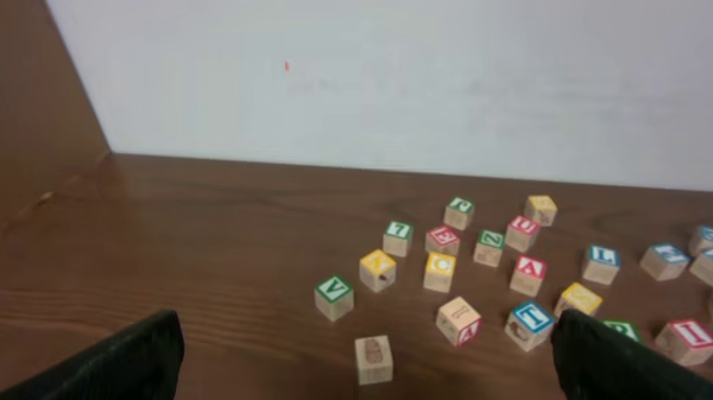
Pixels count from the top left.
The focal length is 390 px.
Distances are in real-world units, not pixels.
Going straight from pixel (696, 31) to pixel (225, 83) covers 647 millimeters.
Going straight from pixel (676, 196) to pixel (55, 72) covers 972 millimeters.
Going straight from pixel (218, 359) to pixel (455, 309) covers 237 millimeters.
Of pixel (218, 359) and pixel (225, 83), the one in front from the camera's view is pixel (218, 359).
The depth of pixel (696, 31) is 472 millimeters.
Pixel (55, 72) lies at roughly 589 millimeters from the camera.
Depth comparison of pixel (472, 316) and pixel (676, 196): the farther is pixel (676, 196).
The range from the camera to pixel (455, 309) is 381 millimeters.
